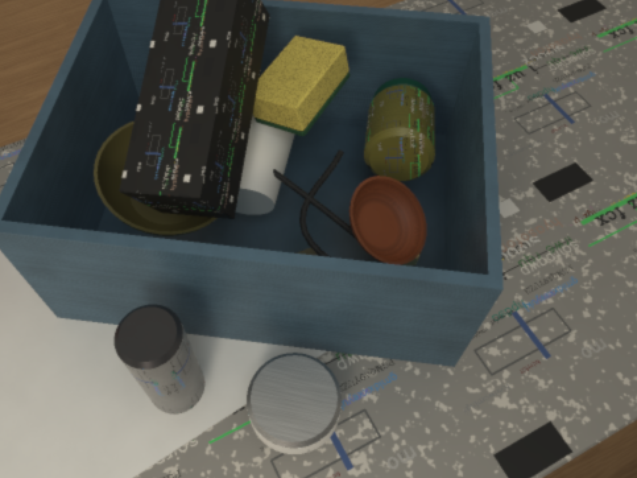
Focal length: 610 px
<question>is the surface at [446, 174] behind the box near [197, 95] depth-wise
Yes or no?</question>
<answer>Yes.</answer>
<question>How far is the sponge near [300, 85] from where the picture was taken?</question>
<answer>56.0 centimeters.</answer>
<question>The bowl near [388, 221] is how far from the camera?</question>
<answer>61.3 centimeters.</answer>
